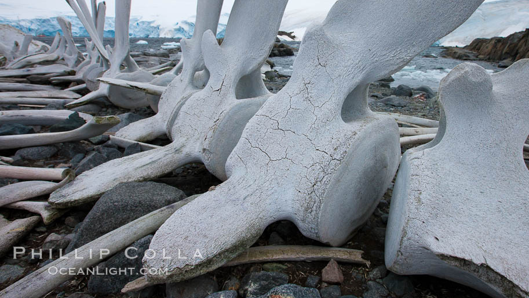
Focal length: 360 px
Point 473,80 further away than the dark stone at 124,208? No
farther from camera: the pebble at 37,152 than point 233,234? Yes
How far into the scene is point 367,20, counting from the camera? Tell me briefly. 939mm from the camera.
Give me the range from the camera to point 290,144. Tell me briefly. That's 931mm.
